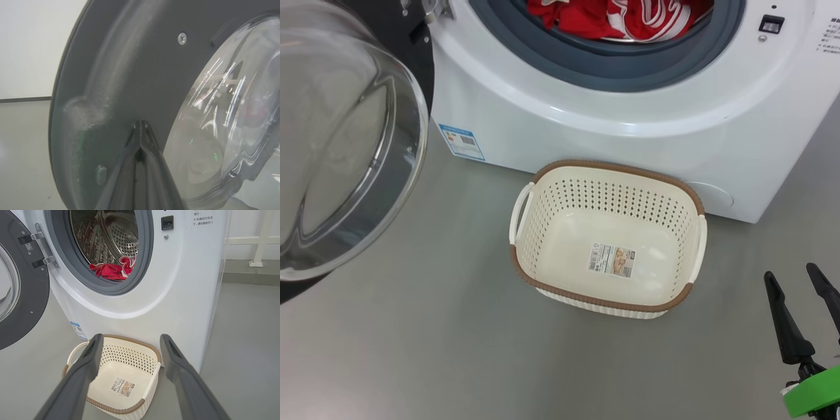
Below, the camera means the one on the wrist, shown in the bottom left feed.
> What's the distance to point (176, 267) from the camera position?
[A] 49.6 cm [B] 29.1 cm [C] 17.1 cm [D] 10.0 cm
B
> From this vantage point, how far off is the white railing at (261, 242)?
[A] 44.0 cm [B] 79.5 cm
B
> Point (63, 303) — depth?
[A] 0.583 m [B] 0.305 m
A
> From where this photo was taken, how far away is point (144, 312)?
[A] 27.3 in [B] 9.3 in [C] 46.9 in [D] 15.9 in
D
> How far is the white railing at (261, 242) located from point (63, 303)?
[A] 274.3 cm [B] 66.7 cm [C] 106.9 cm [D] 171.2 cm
C
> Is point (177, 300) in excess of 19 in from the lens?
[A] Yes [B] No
B
